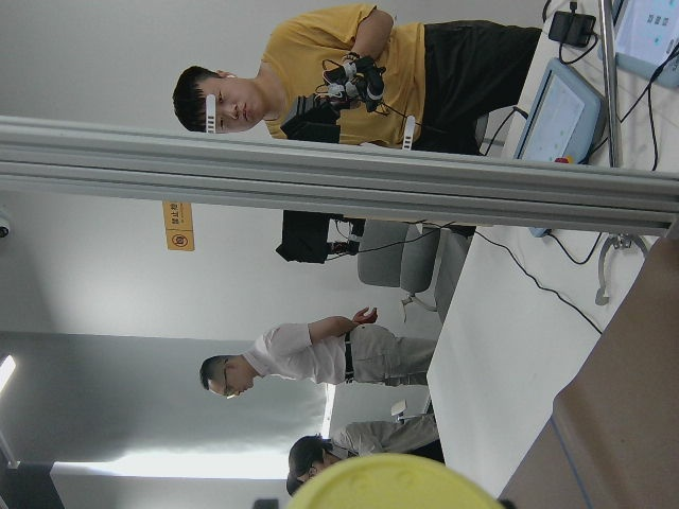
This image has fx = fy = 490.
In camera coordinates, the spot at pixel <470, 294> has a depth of 1403 mm.
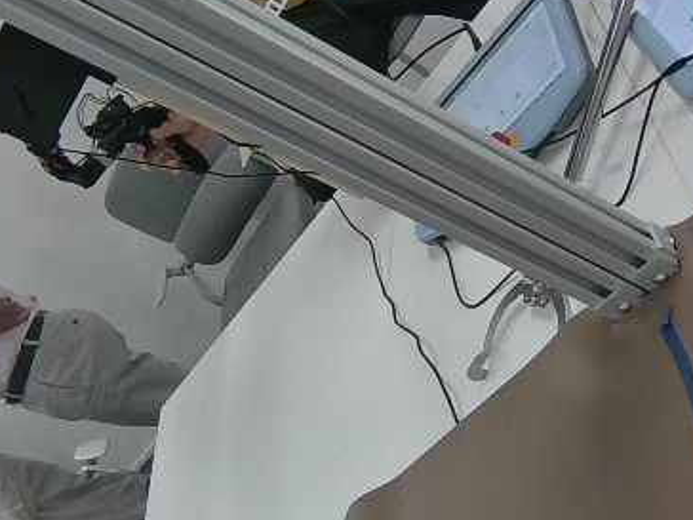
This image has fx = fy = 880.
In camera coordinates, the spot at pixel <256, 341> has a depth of 1488 mm.
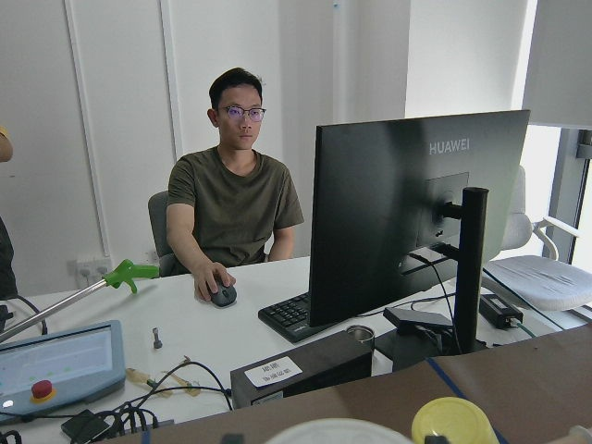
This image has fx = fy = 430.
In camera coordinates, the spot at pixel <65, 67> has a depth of 2013 mm.
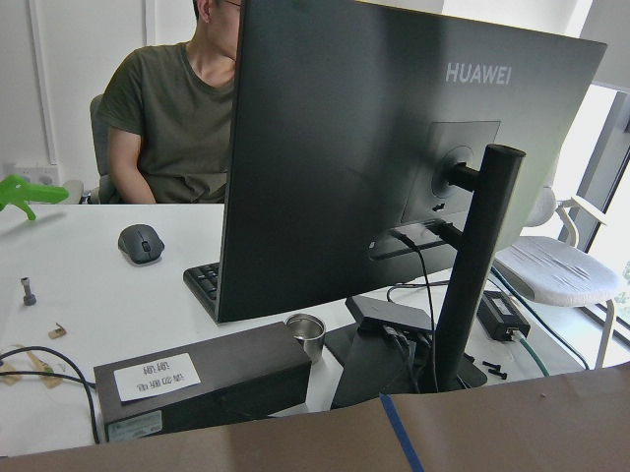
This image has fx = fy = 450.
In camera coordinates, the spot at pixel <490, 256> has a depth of 499 mm.
